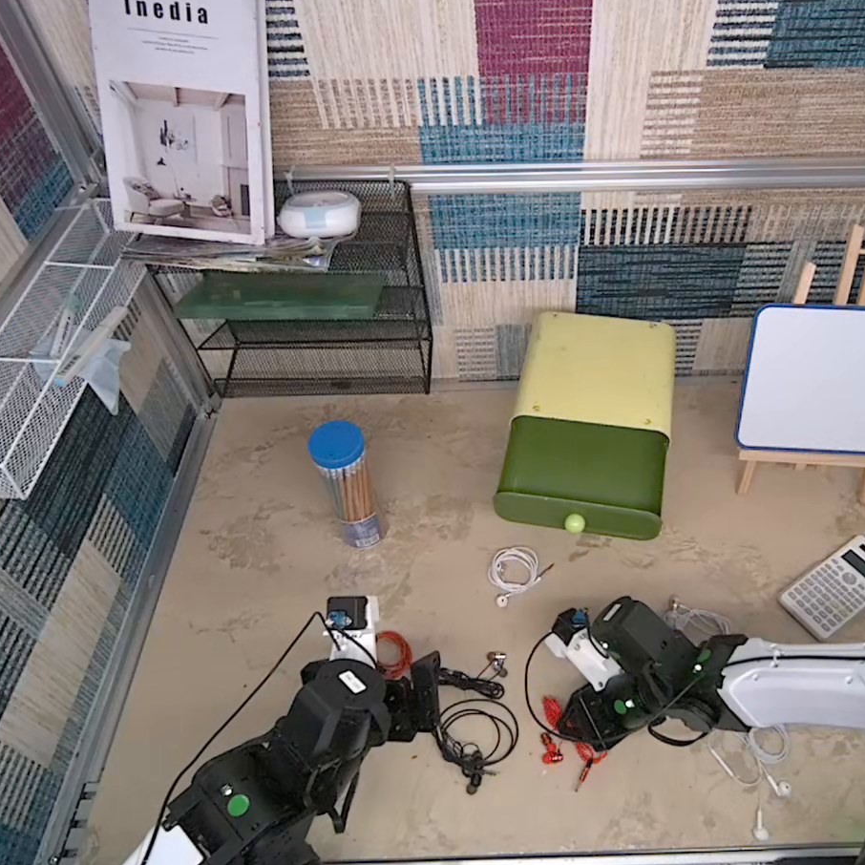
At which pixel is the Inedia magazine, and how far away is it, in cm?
(183, 53), 77.2 cm
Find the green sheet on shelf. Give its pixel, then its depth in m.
(222, 297), 1.002 m
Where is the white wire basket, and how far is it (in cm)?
(65, 337), 80.2 cm
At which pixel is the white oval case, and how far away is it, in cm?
(318, 213), 88.3 cm
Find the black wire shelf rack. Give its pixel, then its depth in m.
(338, 303), 0.955 m
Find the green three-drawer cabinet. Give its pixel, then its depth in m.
(586, 446), 0.916 m
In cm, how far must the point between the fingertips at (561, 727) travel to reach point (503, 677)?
9.5
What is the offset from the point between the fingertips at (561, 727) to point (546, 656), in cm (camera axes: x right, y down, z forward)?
-1.9, -9.3, -3.1
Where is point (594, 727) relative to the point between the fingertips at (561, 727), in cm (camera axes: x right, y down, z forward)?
3.0, -3.6, -9.7
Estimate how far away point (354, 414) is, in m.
1.20
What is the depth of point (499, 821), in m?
0.82
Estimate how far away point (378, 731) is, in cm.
58.5
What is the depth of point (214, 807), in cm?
53.5
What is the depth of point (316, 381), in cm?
125.2
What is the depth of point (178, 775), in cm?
56.9
